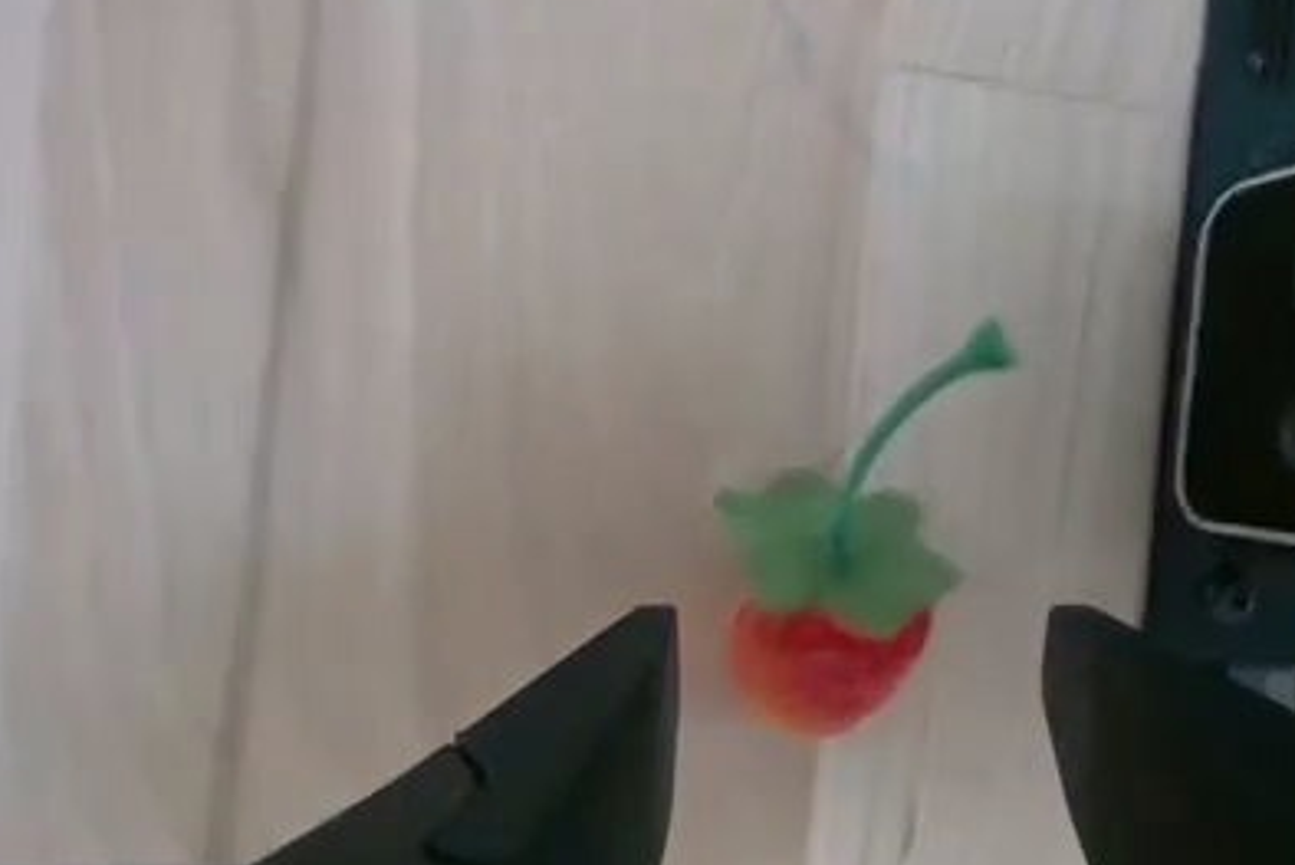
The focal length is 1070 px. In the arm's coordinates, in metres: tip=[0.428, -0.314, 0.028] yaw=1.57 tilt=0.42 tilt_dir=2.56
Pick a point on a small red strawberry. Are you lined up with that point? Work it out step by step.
Small red strawberry: at (829, 656)
Going straight down, the gripper lands at: (833, 642)
Offset right in the image ≈ 0.000 m
Offset up in the image ≈ -0.002 m
Image right, in the arm's axes = (cos(yaw), sin(yaw)) = (cos(1.57), sin(1.57)) = (0.001, 1.000)
Image up, in the arm's axes = (-sin(yaw), cos(yaw)) = (-1.000, 0.001)
Move = offset right · image right + offset up · image up = 0.000 · (0.001, 1.000) + (-0.002) · (-1.000, 0.001) = (0.002, 0.000) m
Goal = tip + move = (0.428, -0.314) + (0.002, 0.000) = (0.430, -0.314) m
Distance to move = √(0.002² + 0.000²) = 0.002 m
Lined up (within 0.02 m)? 0.002 < 0.02, so yes
